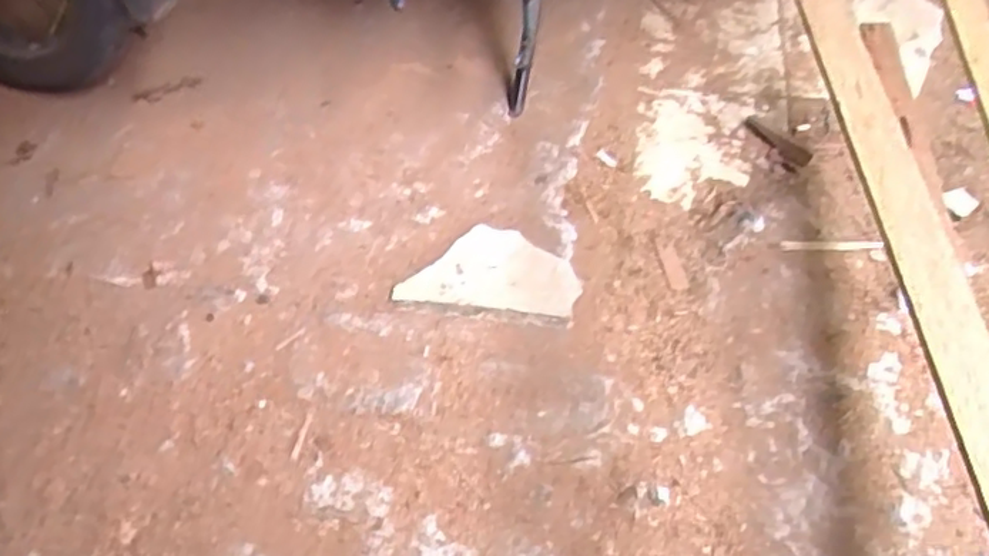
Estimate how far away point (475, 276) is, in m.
0.938
